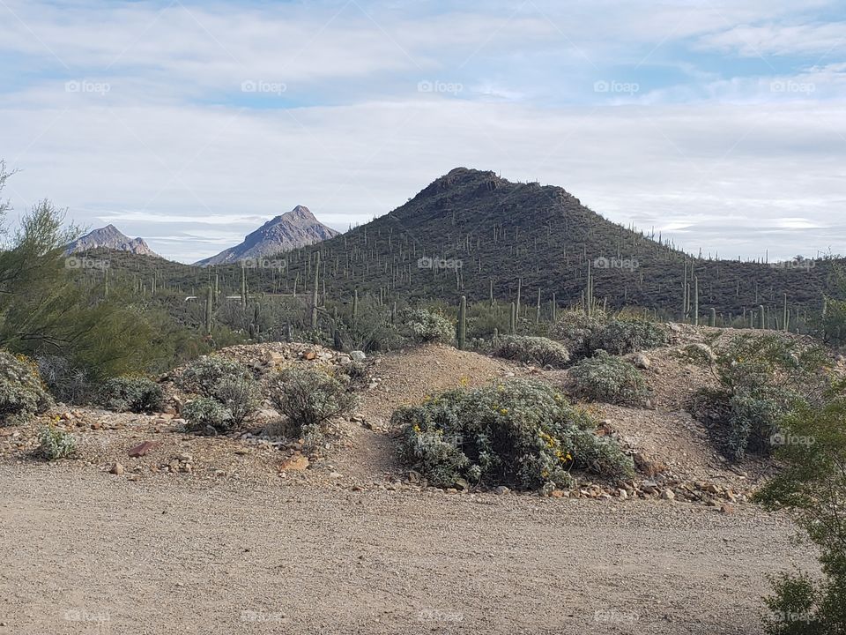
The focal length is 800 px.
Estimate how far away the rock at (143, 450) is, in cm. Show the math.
Endpoints: (129, 456), (156, 442)
Physical size: about 37.8 cm
Size in the image = sqrt((156 - 129)^2 + (456 - 442)^2) = 30 px
Distance = focal length * physical size / size in the image = 800 * 37.8 / 30 = 1008.0 cm
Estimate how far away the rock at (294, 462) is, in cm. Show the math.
Endpoints: (280, 464), (309, 462)
Physical size: about 35.0 cm
Size in the image = sqrt((309 - 280)^2 + (464 - 462)^2) = 29 px
Distance = focal length * physical size / size in the image = 800 * 35.0 / 29 = 965.5 cm
